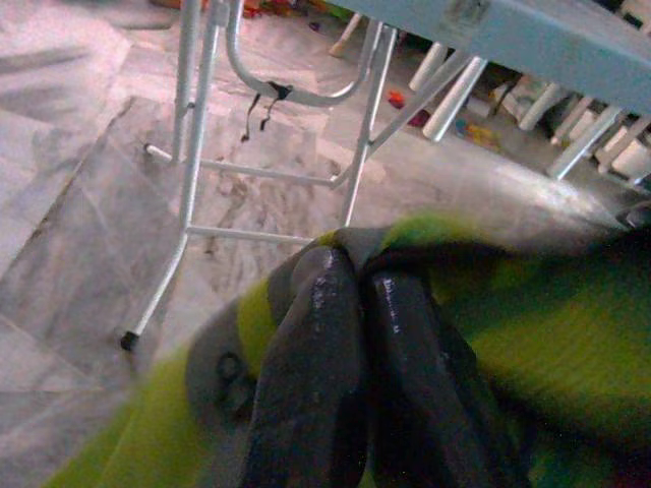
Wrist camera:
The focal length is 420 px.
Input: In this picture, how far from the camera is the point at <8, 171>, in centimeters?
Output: 94.8 cm
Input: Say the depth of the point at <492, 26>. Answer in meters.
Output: 0.298 m
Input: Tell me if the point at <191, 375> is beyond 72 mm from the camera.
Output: yes
